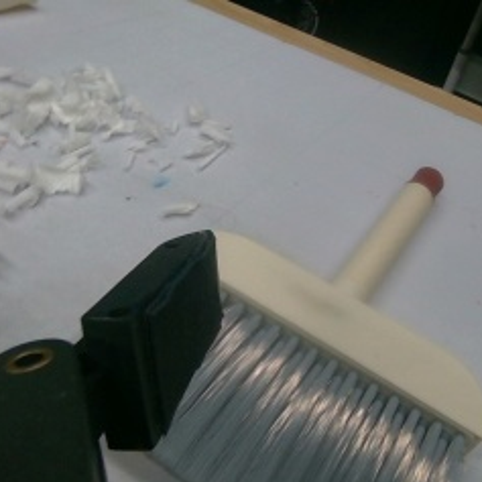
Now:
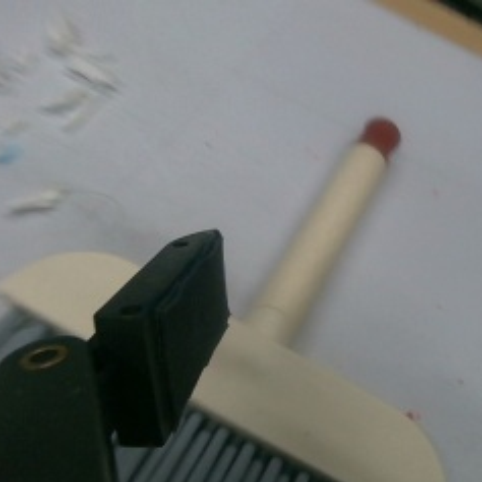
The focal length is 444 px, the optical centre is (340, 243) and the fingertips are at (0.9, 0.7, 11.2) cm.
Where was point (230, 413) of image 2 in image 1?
[321, 335]
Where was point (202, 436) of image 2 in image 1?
[297, 354]
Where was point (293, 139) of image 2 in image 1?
[359, 181]
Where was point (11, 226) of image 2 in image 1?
[164, 224]
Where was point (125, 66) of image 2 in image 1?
[238, 132]
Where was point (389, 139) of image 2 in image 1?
[435, 182]
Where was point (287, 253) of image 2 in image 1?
[357, 251]
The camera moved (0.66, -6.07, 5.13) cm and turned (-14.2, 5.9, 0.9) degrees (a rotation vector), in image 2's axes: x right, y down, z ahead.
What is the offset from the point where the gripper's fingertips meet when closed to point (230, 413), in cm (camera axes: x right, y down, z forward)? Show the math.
Match in image 1: (321, 335)
Lens distortion: small
With the camera's turn undone = (321, 335) rotated by (14.2, -5.9, -0.9) degrees = (276, 225)
Disparity in y = 225 - 413 = -188 px
Pixels from centre = 225 - 243 = -18 px
Depth = (focal length * move down - pixels from centre * move ahead) / disparity = (444 * (-6.07) - (-18) * 5.13) / (-188) = (-2695.08 - (-92.34)) / (-188) = -2602.74 / (-188) = 13.8 cm
Right of the camera = (x - centre x) * depth / focal length = (230 - 340) * 13.8 / 444 = -3.4 cm
Down from the camera = (y - centre y) * depth / focal length = (413 - 243) * 13.8 / 444 = 5.3 cm
Offset = (right, down, depth) - fingertips = (-3.4, 5.3, 13.8) - (0.9, 0.7, 11.2) = (-4.3, 4.6, 2.6) cm
Is that point where the fingertips would close? no
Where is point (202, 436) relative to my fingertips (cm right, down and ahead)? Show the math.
Match in image 1: (297, 354)
Lens distortion: small
With the camera's turn undone = (297, 354) rotated by (14.2, -5.9, -0.9) degrees = (253, 243)
Disparity in y = 243 - 436 = -193 px
Pixels from centre = 243 - 243 = 0 px
Depth = (focal length * move down - pixels from centre * move ahead) / disparity = (444 * (-6.07) - 0 * 5.13) / (-193) = (-2695.08 - 0) / (-193) = -2695.08 / (-193) = 14.0 cm
Right of the camera = (x - centre x) * depth / focal length = (202 - 340) * 14.0 / 444 = -4.4 cm
Down from the camera = (y - centre y) * depth / focal length = (436 - 243) * 14.0 / 444 = 6.1 cm
Offset = (right, down, depth) - fingertips = (-4.4, 6.1, 14.0) - (0.9, 0.7, 11.2) = (-5.3, 5.4, 2.8) cm
Is that point where the fingertips would close? no
